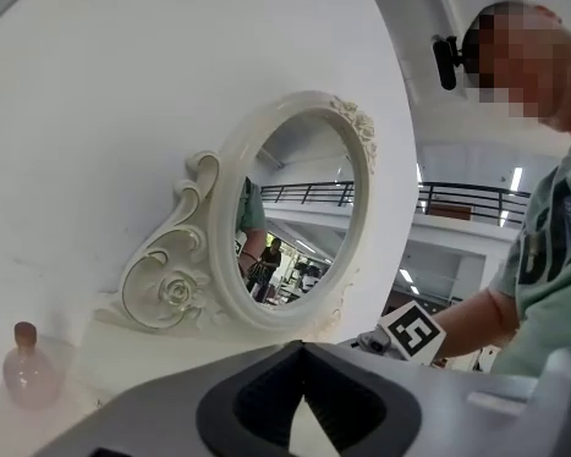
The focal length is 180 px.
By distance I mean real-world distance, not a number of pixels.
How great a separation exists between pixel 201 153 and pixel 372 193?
0.586m

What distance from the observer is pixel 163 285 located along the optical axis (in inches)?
10.16

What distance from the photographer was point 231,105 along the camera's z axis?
343mm

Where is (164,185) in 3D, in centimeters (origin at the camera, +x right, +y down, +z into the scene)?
(-20.9, -7.9, 29.1)

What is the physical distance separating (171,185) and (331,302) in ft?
1.863

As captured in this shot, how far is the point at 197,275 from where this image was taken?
303 mm

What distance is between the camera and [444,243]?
256.3 centimetres

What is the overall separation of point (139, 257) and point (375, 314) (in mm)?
1160

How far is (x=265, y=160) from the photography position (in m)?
0.397

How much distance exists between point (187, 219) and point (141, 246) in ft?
0.304

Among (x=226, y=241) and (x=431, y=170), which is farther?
(x=431, y=170)

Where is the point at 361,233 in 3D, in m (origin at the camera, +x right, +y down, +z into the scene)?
(0.274, 0.016, 0.637)

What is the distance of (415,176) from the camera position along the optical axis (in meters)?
1.181

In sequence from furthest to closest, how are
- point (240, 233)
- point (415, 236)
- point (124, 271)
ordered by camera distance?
point (415, 236)
point (240, 233)
point (124, 271)

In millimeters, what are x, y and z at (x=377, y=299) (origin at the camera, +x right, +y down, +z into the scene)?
(524, 402, 928)

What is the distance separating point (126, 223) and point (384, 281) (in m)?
1.147

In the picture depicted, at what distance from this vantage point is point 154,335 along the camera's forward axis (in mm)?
257

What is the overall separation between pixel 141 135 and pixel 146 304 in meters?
0.280

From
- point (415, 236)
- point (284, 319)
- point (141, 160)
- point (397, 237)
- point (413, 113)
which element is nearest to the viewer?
point (141, 160)

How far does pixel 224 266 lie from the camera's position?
32.5 centimetres

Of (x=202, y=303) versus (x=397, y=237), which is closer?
(x=202, y=303)

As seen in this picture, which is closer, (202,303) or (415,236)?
(202,303)

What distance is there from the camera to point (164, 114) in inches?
10.72
